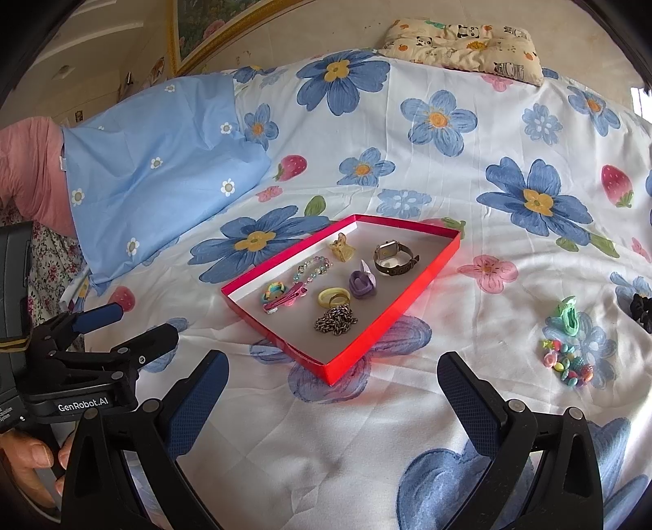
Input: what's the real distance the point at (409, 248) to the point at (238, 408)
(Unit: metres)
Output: 0.296
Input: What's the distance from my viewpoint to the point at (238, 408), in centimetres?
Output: 17.2
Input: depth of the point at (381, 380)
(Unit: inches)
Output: 7.4
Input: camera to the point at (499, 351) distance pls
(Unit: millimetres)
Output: 184
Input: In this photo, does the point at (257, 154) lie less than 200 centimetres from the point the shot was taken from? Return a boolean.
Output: True
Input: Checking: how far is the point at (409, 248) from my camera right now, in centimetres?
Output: 34.7
